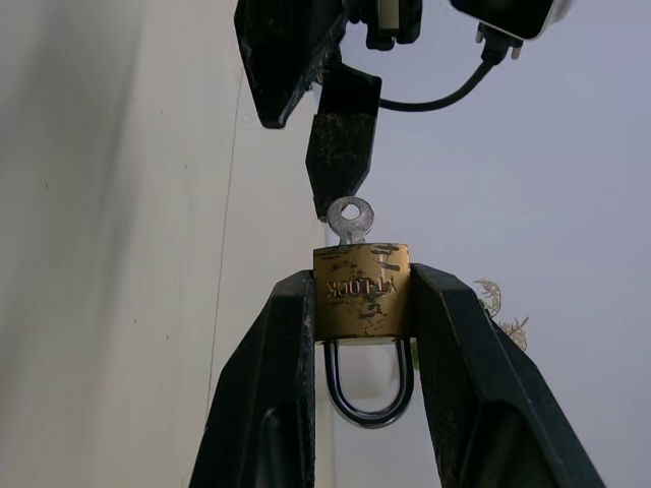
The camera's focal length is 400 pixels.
- the small golden-brass rectangular padlock at (361, 291) z distance from camera (metres): 0.092
- depth to the thin silvery U-shaped shackle at (370, 419) (metres): 0.098
- measured depth of pixel (27, 93) (metres): 0.156
- pixel (120, 105) z distance from camera (metres): 0.219
- estimated depth of pixel (21, 347) (metres): 0.144
- lens-to-pixel (492, 32) distance (metres): 0.160
- estimated depth of pixel (396, 36) (metres): 0.151
